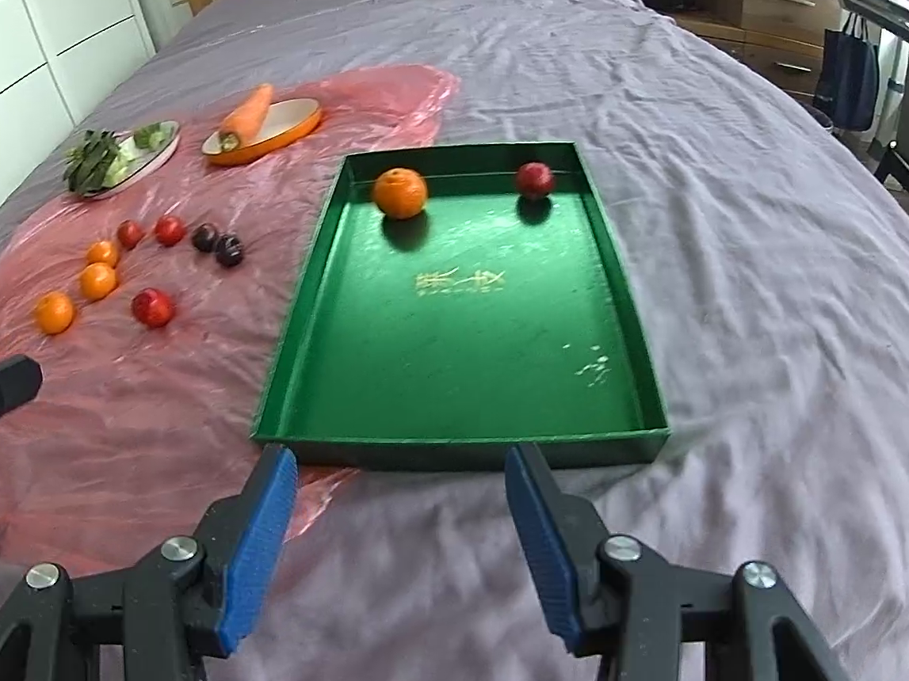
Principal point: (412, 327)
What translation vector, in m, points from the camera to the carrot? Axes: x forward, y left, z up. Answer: (0.565, 0.202, 0.256)
